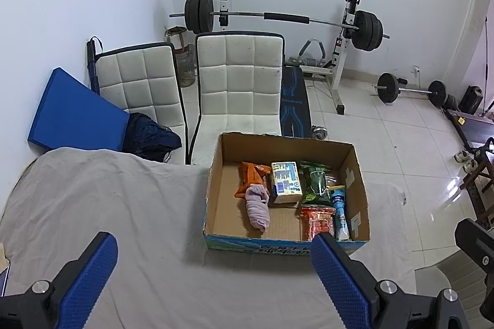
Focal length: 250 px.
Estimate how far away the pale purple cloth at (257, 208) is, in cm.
58.0
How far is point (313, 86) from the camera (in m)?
2.540
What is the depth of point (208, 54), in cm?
126.6
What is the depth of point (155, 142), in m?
1.048
